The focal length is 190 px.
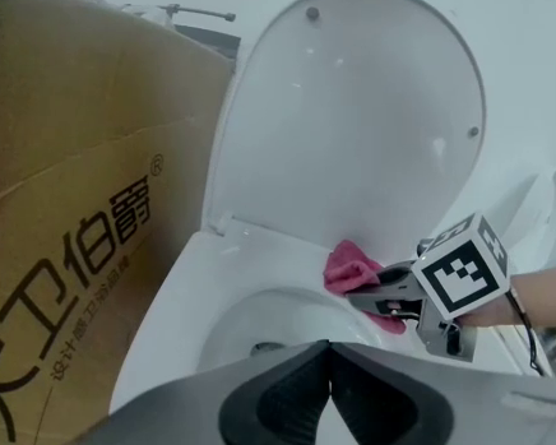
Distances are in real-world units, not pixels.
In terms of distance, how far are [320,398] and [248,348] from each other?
30.4 centimetres

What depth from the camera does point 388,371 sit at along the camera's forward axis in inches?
2.14

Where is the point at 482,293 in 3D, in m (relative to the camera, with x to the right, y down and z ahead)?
(0.163, 0.054, 0.093)

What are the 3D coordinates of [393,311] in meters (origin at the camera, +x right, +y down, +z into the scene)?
(0.132, 0.104, 0.181)

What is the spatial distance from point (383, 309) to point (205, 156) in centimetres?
48.9

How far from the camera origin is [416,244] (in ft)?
0.928

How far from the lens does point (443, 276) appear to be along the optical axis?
11.9 centimetres

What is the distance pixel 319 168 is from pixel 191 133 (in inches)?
10.49

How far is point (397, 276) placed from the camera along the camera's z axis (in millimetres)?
217

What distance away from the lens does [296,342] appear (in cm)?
34.7

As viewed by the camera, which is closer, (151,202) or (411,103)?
(411,103)

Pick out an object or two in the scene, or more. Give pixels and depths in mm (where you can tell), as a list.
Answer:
- cloth [351,264]: 234 mm
- cardboard box [40,241]

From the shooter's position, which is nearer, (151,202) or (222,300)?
(222,300)

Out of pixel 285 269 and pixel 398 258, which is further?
pixel 398 258

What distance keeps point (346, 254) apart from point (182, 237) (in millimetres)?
405

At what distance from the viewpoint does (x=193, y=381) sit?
5.8 centimetres

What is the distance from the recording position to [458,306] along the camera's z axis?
0.356 ft

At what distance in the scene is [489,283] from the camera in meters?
0.090
